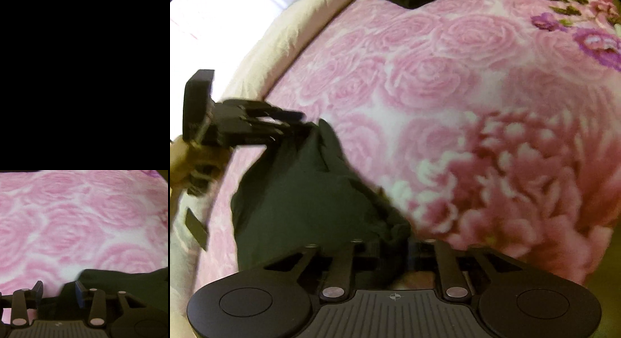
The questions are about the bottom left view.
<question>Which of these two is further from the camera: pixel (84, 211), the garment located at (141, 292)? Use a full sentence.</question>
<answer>Measured from the camera, the farther of pixel (84, 211) and the garment located at (141, 292) is pixel (84, 211).</answer>
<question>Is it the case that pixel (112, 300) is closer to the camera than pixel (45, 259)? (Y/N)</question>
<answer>Y</answer>
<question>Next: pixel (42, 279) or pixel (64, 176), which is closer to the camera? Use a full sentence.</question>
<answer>Of pixel (42, 279) and pixel (64, 176), the one in front from the camera's view is pixel (42, 279).</answer>
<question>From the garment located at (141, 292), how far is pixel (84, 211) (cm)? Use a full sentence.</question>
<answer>Taking depth into account, the garment located at (141, 292) and pixel (84, 211) are 17.2 cm apart.</answer>
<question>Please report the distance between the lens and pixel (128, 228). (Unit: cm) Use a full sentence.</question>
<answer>The distance from the camera to pixel (128, 228) comes out to 23.5 cm.</answer>
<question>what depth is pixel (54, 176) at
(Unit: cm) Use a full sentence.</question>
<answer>In this image, the depth of pixel (54, 176) is roughly 29.0 cm.</answer>
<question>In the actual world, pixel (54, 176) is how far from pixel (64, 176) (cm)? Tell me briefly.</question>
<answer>Straight-line distance, pixel (54, 176) to pixel (64, 176): 2.4 cm.</answer>
